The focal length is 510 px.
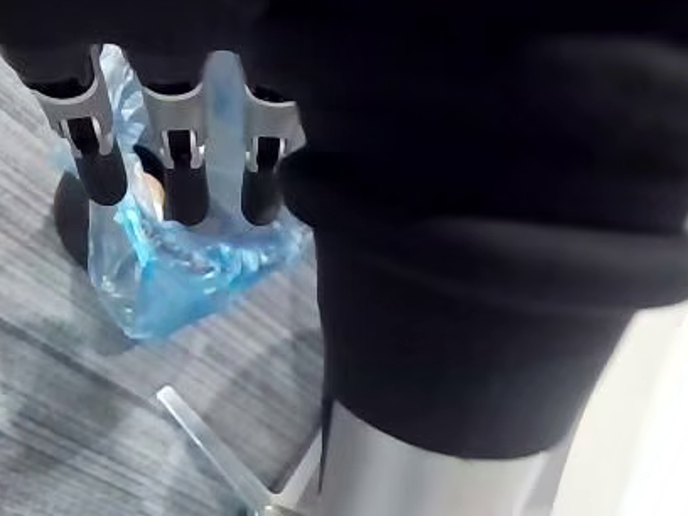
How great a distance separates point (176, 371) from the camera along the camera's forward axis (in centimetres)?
66.4

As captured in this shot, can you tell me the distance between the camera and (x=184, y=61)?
0.103 metres

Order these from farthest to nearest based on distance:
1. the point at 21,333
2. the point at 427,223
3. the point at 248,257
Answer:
1. the point at 21,333
2. the point at 248,257
3. the point at 427,223

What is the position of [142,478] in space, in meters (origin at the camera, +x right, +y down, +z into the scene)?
(-0.260, 0.284, 0.621)

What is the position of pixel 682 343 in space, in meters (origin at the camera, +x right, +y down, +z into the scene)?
(0.133, 0.035, 0.220)

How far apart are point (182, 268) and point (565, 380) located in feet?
1.222

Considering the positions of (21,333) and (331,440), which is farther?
(21,333)

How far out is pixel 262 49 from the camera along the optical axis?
6.6cm

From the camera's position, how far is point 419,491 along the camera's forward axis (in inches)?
2.57

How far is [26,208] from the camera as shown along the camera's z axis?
562 mm

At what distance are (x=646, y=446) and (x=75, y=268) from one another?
59.4cm

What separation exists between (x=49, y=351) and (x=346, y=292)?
62.1 cm

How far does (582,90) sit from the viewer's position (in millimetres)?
47

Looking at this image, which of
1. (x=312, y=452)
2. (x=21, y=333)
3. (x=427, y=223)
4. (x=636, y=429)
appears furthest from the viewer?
(x=312, y=452)

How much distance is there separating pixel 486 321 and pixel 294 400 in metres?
0.766

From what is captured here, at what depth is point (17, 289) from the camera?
0.548 metres

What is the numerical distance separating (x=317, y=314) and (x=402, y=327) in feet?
2.555

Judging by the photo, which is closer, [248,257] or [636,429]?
[636,429]

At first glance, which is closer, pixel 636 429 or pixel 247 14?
pixel 247 14

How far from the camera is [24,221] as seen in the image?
55.9 cm

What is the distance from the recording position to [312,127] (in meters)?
0.066

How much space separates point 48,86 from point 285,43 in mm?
85

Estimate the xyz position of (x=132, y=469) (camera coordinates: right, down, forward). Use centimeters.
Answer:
(-27.1, 27.1, 61.4)
